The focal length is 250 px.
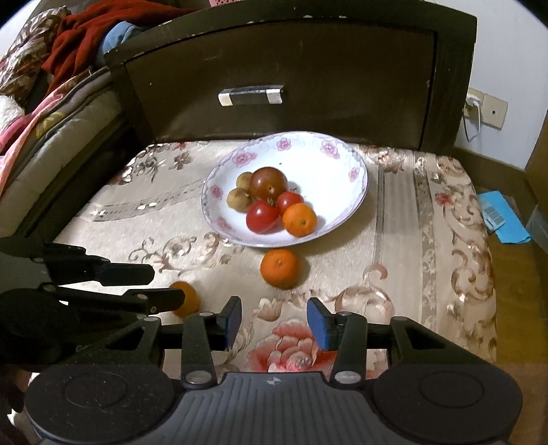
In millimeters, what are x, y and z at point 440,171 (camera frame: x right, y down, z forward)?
(213, -91, 269)

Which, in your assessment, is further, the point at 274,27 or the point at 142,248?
the point at 142,248

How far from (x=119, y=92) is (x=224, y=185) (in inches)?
12.26

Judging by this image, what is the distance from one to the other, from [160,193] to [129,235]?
79mm

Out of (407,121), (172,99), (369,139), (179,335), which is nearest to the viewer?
(179,335)

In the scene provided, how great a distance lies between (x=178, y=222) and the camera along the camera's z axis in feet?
0.991

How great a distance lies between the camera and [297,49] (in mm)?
234

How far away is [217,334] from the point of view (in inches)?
3.58

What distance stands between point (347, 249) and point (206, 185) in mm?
172

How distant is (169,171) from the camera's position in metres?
0.371

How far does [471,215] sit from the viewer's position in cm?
22.5

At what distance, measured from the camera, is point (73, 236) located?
1.021 feet

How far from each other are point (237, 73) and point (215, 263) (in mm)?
247

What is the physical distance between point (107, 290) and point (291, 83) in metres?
0.341

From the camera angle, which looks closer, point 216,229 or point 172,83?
point 216,229

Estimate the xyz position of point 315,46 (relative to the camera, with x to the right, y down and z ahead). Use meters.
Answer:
(0.046, -0.224, 0.224)

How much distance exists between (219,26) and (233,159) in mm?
184

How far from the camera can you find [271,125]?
335 mm

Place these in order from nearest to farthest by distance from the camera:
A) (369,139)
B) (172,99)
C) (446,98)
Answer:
(446,98)
(369,139)
(172,99)

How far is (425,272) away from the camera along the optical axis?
203 millimetres

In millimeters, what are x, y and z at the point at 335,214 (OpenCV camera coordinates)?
(59, -28, 246)

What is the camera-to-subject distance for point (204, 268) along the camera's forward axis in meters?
0.255

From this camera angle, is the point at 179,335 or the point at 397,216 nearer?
the point at 179,335
